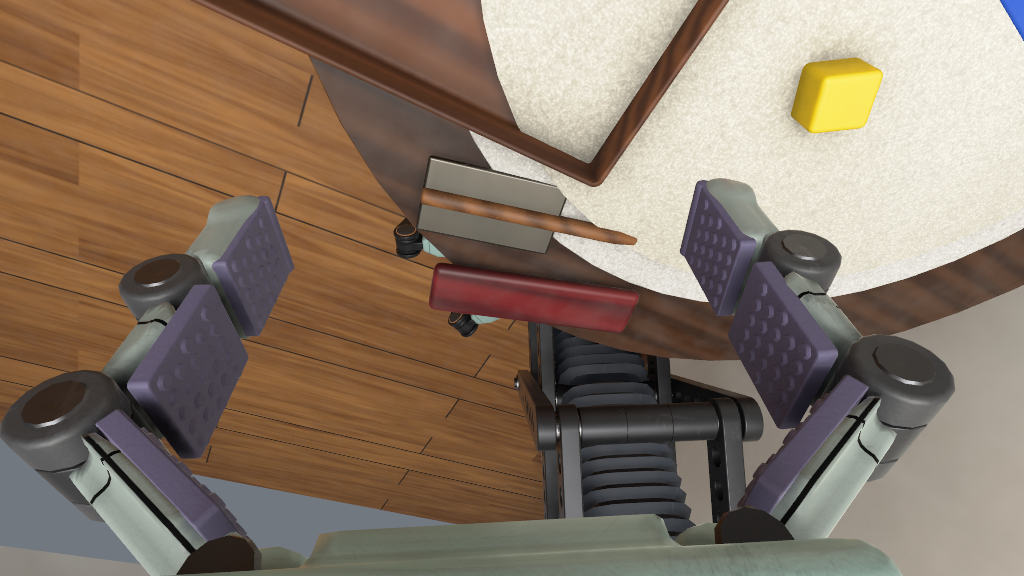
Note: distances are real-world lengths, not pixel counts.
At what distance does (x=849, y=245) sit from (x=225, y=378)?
1.908 ft

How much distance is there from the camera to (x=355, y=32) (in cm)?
38.3

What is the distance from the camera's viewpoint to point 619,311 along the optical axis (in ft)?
1.85

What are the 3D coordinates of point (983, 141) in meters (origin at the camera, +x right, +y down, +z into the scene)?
(0.413, -0.128, 0.458)

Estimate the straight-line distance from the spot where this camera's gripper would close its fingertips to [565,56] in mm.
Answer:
304

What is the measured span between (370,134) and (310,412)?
1.71m

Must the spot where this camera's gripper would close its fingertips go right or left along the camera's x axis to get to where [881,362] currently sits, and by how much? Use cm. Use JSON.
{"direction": "right", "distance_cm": 6.6}

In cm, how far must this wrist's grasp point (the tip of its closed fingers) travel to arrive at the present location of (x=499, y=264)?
39.5

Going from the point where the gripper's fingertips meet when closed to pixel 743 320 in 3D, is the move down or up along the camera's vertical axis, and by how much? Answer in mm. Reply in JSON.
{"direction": "down", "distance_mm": 24}

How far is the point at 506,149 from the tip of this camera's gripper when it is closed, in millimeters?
326

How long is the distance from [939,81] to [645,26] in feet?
0.82

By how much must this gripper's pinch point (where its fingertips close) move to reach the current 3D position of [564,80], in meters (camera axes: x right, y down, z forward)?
(0.047, -0.144, 0.268)

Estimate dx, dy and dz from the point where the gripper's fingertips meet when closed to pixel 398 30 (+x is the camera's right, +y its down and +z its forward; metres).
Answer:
(-0.077, -0.171, 0.244)

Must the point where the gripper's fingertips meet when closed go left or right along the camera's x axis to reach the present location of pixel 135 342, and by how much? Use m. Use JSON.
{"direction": "left", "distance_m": 0.059}

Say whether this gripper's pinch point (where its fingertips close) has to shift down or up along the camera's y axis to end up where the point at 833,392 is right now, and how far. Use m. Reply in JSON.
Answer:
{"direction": "down", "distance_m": 0.034}

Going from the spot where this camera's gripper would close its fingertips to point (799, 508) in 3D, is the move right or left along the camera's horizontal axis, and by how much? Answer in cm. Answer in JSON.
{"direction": "right", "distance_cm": 4.6}

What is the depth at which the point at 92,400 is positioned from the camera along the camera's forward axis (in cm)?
8.0

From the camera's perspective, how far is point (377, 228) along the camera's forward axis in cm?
142.3

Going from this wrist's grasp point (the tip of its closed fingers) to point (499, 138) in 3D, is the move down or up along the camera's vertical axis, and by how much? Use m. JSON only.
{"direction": "up", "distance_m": 0.097}

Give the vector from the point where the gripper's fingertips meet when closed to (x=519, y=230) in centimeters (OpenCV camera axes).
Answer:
(1.4, -3.7, 35.8)
